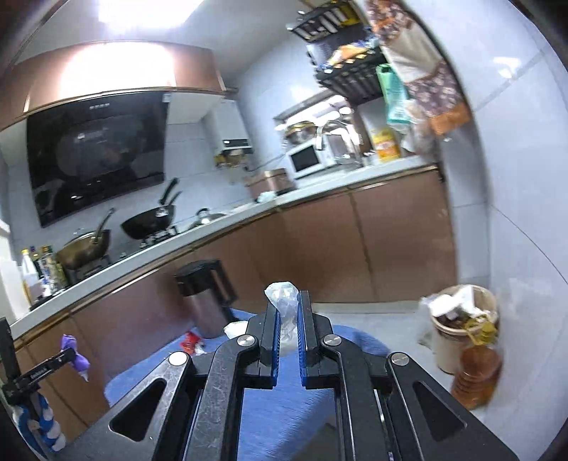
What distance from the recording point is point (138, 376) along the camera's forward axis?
46.9 centimetres

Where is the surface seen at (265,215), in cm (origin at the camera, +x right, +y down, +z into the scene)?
(-12.8, -13.8, 118.6)

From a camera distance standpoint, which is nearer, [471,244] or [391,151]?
[471,244]

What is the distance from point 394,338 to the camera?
91.3 cm

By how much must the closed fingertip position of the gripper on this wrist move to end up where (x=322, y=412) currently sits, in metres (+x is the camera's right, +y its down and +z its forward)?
(0.061, 0.279, 0.178)

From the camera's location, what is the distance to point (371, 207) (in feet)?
3.183

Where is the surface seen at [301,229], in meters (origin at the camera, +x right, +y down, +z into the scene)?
(0.073, -0.065, 1.242)

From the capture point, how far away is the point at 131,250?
1.060 meters

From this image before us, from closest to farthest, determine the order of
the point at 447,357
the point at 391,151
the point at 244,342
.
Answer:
1. the point at 244,342
2. the point at 447,357
3. the point at 391,151

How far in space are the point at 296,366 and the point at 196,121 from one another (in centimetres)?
181.8

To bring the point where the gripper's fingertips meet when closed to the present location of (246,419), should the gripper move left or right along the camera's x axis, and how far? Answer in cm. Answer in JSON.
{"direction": "left", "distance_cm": 7.7}

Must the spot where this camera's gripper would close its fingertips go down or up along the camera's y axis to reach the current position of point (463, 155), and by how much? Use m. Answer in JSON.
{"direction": "up", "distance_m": 0.328}

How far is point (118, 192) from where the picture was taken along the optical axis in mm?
978

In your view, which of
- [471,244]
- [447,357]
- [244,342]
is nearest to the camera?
[244,342]

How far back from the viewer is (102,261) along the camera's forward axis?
736 millimetres

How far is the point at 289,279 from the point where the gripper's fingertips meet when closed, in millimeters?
1158

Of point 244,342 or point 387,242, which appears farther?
point 387,242

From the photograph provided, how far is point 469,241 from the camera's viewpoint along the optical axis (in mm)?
608

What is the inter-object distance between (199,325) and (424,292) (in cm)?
103.7

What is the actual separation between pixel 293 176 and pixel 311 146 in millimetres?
308

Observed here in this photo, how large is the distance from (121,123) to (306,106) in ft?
4.572

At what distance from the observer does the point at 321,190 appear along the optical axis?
1.081 m

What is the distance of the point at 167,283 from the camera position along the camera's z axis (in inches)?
28.17

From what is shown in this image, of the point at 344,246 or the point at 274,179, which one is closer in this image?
the point at 344,246

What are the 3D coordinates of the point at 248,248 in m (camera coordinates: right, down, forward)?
(-0.197, 0.036, 1.068)

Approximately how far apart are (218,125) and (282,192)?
0.768 metres

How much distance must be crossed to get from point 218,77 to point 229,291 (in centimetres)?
148.1
